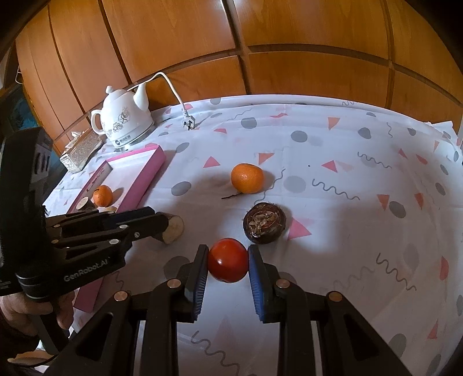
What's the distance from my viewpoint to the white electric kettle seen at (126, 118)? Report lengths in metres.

~0.375 metres.

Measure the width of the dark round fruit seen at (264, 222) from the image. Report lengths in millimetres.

~43 millimetres.

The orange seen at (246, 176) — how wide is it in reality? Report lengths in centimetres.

~3.9 centimetres.

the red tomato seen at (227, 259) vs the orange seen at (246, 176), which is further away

The orange.

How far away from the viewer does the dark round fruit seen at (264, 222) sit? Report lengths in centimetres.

~16.5 centimetres.

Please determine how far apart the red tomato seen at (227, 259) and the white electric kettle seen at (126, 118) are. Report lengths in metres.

~0.457 metres.

